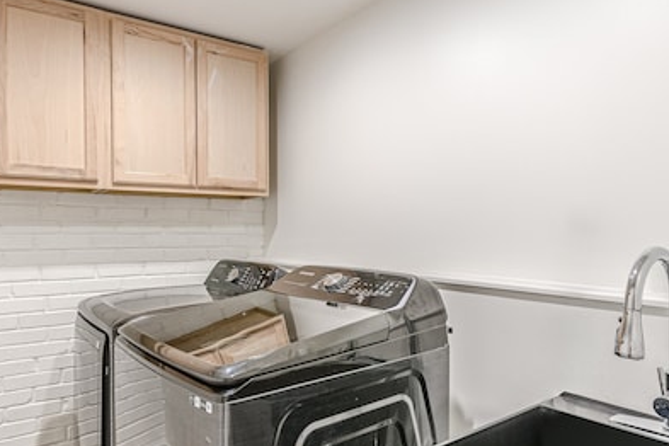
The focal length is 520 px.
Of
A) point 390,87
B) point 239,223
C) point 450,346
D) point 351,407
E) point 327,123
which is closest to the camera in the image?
point 351,407

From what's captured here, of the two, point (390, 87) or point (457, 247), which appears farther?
point (390, 87)

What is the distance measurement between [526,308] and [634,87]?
70 centimetres

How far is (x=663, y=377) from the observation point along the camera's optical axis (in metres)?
1.09

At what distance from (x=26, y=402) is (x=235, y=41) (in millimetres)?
2061

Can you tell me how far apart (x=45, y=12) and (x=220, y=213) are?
1.28 metres

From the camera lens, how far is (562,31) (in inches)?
59.7

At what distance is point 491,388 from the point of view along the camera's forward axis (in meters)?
1.65

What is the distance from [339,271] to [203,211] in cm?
138

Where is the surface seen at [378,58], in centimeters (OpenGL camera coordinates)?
(20, 72, -226)

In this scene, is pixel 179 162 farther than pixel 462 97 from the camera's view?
Yes

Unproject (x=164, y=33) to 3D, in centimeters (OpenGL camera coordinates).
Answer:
(-82, 92, -258)

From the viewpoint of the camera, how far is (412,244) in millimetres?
2048

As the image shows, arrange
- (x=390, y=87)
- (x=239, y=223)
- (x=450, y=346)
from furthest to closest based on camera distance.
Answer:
(x=239, y=223)
(x=390, y=87)
(x=450, y=346)

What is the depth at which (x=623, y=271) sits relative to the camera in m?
1.34

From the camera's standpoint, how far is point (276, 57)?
10.1ft

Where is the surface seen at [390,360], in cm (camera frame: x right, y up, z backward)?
(16, -39, -144)

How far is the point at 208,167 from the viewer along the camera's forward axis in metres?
2.71

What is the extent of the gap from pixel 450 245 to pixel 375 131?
668 millimetres

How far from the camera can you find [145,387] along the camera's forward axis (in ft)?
4.69

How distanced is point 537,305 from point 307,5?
1.66 metres

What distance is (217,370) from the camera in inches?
45.1
